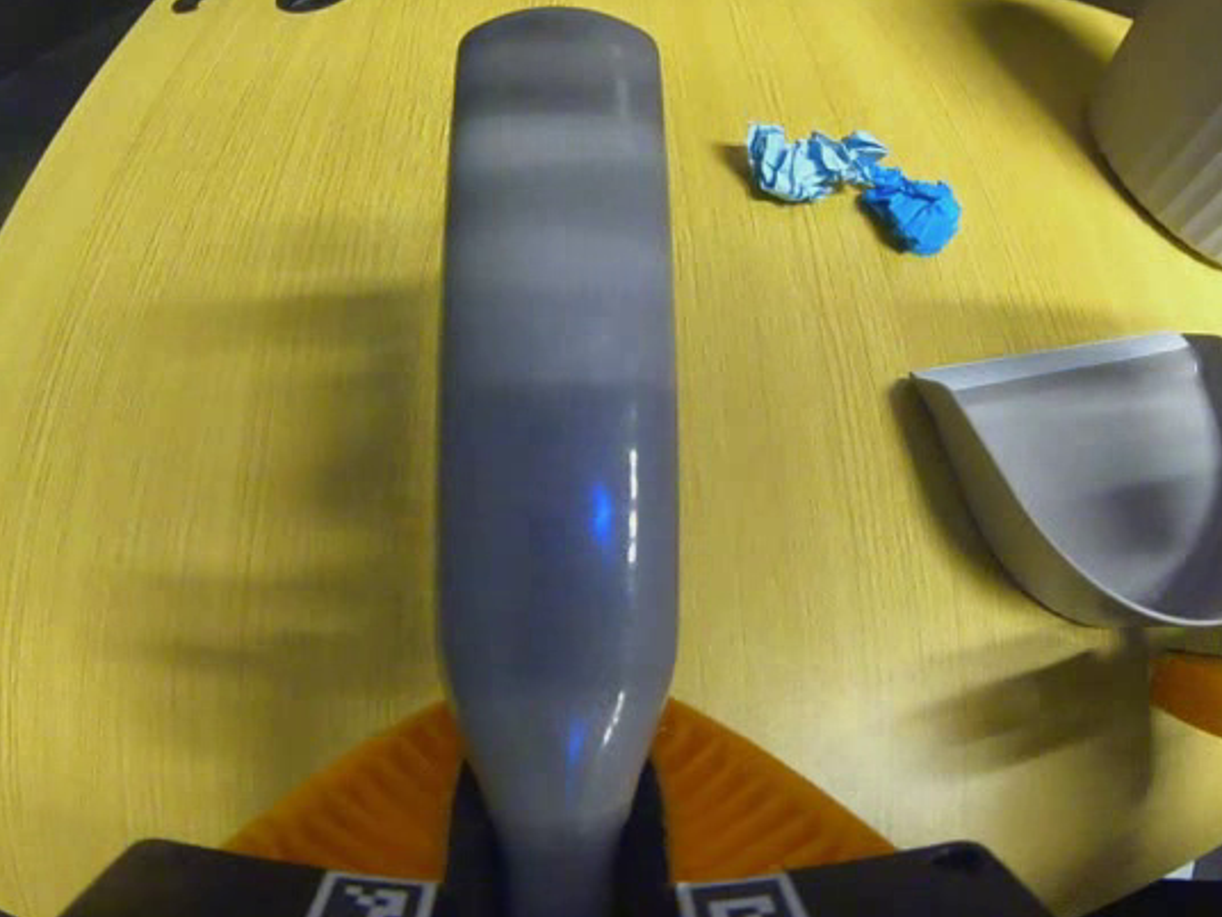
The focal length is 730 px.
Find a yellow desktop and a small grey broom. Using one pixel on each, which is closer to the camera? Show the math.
Yellow desktop: pixel (178, 448), depth ≈ 25.3 cm
Small grey broom: pixel (557, 379), depth ≈ 10.7 cm
Comparison: 10.7 < 25.3
Closer to the camera: small grey broom
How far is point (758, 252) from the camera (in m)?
0.32
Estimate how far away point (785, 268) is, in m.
0.32
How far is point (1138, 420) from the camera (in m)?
0.27
